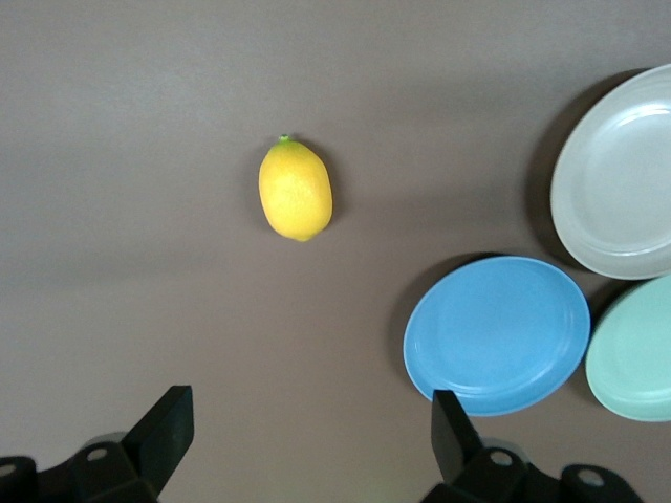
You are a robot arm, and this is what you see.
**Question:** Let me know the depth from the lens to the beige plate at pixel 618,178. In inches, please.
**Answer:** Maybe 15.1 inches.

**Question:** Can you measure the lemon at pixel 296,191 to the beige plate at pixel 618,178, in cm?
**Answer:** I get 30.5 centimeters.

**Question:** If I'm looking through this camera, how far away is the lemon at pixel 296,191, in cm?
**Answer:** The depth is 33.6 centimeters.

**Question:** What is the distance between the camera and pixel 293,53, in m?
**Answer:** The camera is 0.352 meters from pixel 293,53.

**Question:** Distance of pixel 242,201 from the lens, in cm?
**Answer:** Pixel 242,201 sits about 40.0 centimeters away.

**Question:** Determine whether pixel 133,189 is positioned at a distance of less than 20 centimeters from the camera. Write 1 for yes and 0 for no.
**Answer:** 0

